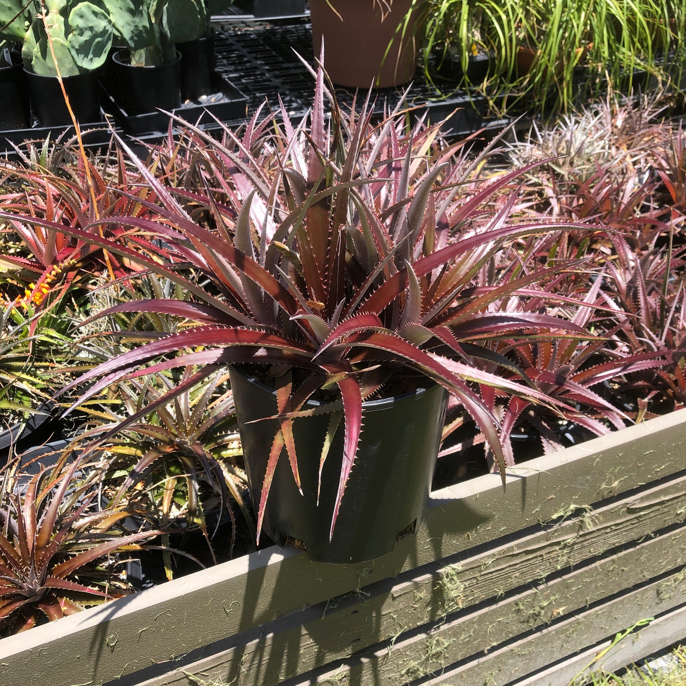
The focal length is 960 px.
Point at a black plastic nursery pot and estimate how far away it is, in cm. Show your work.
Location: (370, 479)
Opposite edges: (246, 467), (431, 475)
Size in pixels = √((431 − 246)² + (475 − 467)²) = 185 px
Actual size ≈ 18.2 cm
Distance = focal length × actual size / size in pixels = 960 × 18.2 / 185 = 94.4 cm
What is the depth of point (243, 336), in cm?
86.2
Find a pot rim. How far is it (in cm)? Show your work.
Location: (365, 404)
Opposite edges: (231, 367), (437, 383)
Size in pixels = √((437 − 231)² + (383 − 367)²) = 207 px
Actual size ≈ 18.8 cm
Distance = focal length × actual size / size in pixels = 960 × 18.8 / 207 = 87.2 cm
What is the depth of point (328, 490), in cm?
92.7
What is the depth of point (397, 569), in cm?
109.4
